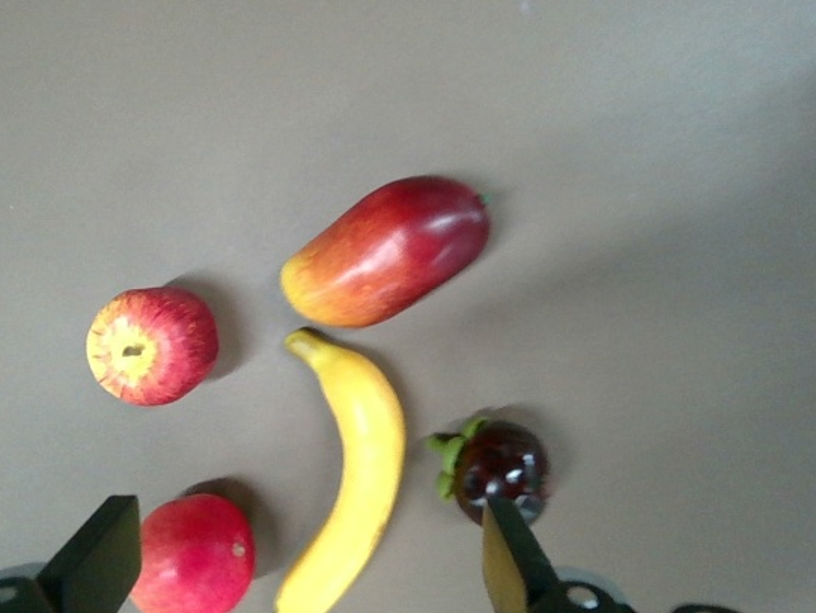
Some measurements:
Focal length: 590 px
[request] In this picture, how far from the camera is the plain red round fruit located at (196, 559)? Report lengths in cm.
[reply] Somewhere near 33.9 cm.
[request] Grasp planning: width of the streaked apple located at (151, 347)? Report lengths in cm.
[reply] Around 7.4 cm, I'd say.
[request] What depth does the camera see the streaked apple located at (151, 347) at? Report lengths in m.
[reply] Its depth is about 0.327 m.
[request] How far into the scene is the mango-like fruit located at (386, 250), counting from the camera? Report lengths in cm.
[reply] I'd estimate 30.6 cm.
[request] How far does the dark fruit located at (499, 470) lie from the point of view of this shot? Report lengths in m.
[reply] Roughly 0.317 m.
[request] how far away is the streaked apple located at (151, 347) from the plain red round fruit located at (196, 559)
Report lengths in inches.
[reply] Around 5.0 in.
